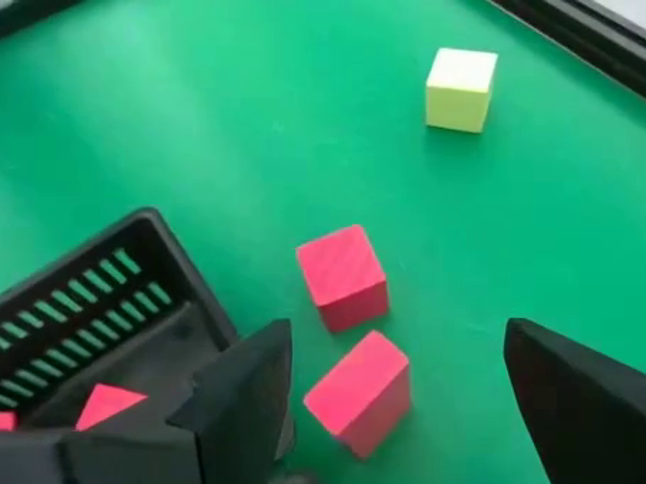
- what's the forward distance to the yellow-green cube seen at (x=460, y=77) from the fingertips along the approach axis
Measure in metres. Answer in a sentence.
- Looking down the gripper's axis, the fingertips are behind the yellow-green cube seen at (x=460, y=77) by 0.148 metres.
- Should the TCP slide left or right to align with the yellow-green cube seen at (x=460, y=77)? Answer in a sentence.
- In this image, the yellow-green cube seen at (x=460, y=77) sits on the gripper's right.
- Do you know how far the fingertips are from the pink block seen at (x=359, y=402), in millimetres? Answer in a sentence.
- From the end effector fingertips to the pink block seen at (x=359, y=402) it is 30 millimetres.
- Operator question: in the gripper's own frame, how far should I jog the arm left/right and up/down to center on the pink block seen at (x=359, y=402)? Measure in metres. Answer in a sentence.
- The sideways and vertical offset from the gripper's axis to the pink block seen at (x=359, y=402) is 0.010 metres to the left and 0.027 metres down.
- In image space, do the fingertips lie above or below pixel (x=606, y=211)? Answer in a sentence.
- The fingertips appear below pixel (x=606, y=211) in the image.
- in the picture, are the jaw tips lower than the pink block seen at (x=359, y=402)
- No.
